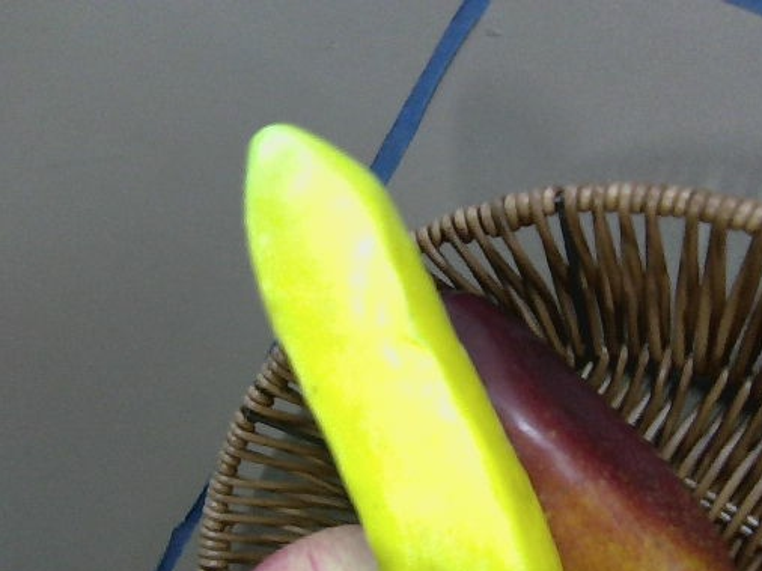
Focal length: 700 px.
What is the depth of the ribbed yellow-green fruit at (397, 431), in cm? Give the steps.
Physical size ≈ 3.1 cm
Edge pixels: (333, 453), (489, 402)
Size in the image = √((489 - 333)² + (453 - 402)²) = 164 px
Distance from the camera = focal length · physical size / size in the image = 700 · 3.1 / 164 = 13.2 cm
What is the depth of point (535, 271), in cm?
18.5
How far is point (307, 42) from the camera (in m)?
0.258
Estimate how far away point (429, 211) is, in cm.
23.3
